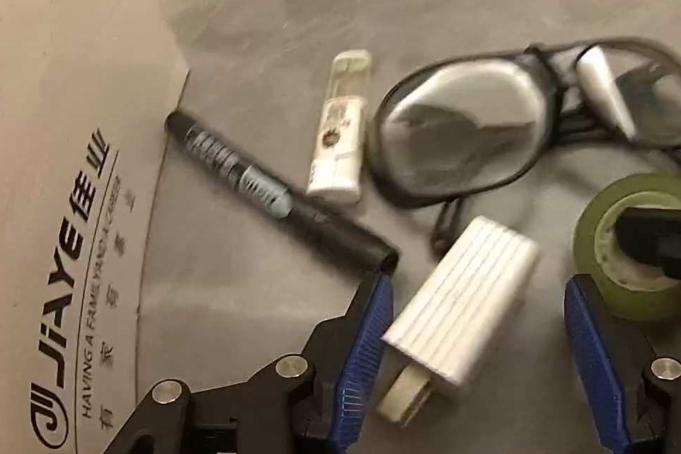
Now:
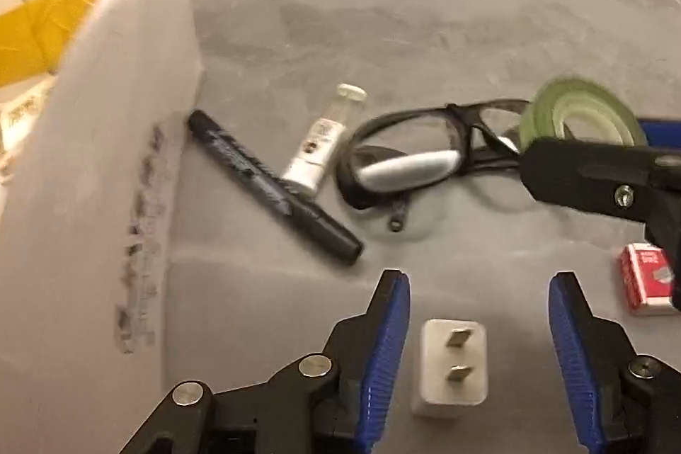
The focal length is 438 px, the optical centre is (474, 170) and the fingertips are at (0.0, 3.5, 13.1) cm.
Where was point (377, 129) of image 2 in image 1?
[404, 96]
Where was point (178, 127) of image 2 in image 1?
[150, 134]
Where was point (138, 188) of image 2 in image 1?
[71, 207]
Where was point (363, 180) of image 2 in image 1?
[396, 164]
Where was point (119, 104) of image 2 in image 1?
[18, 104]
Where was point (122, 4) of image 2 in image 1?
out of view
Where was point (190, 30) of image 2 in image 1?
[156, 21]
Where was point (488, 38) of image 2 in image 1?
out of view
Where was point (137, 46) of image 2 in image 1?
[48, 33]
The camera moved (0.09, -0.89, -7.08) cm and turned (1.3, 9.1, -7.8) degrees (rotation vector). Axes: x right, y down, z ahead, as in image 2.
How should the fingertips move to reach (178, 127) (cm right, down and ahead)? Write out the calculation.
Same point in image 1: (150, 134)
Lens distortion: too large to triangulate
Depth ≈ 19.8 cm
Right of the camera ≈ -16.1 cm
Down from the camera ≈ -2.3 cm
Offset = (right, down, depth) - fingertips = (-16.1, -2.3, 19.8) - (0.0, 3.5, 13.1) = (-16.1, -5.8, 6.7) cm
Between the fingers? no
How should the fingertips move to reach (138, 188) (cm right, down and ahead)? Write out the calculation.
Same point in image 1: (71, 207)
Lens distortion: too large to triangulate
Depth ≈ 13.5 cm
Right of the camera ≈ -13.2 cm
Down from the camera ≈ 0.7 cm
Offset = (right, down, depth) - fingertips = (-13.2, 0.7, 13.5) - (0.0, 3.5, 13.1) = (-13.2, -2.8, 0.4) cm
Between the fingers? no
